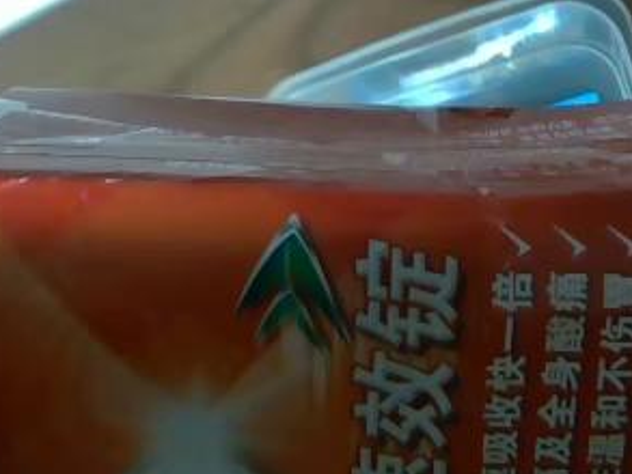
depth excess of the spot at <147, 26> over the spot at <438, 283>: 35.7 centimeters
estimated depth of the spot at <501, 369>: 6.2 centimeters
the spot at <490, 212> distance from lens: 5.9 centimeters
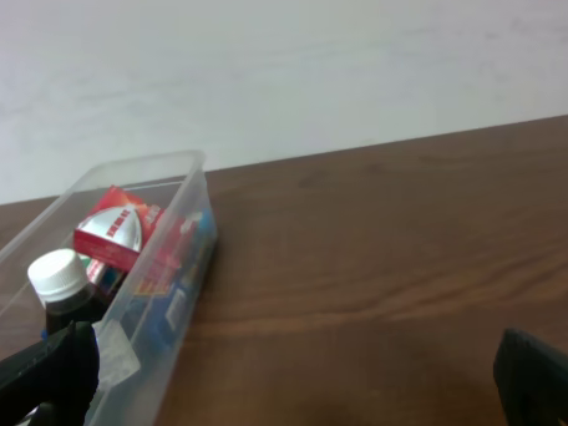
depth excess of the spot at <386, 61> over the spot at <356, 300>: 19.8 centimeters
estimated depth of the spot at <467, 348>: 27.9 centimeters
the spot at <305, 249> distance from lens: 41.4 centimeters
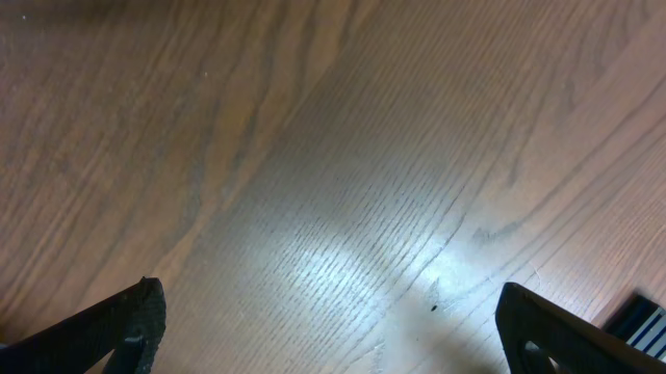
estimated depth of the spot at <178, 32>: 20.8 centimeters
the spot at <357, 148> distance from lens: 24.7 centimeters
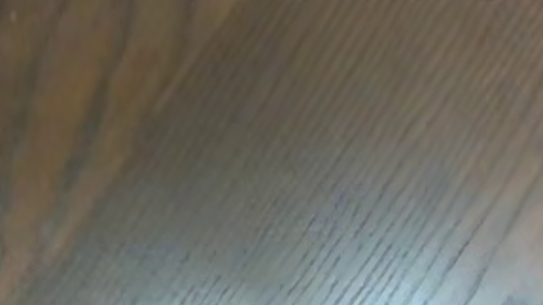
estimated depth of the spot at <8, 48>: 22.0 centimeters
the spot at <415, 23> distance from lens: 25.4 centimeters
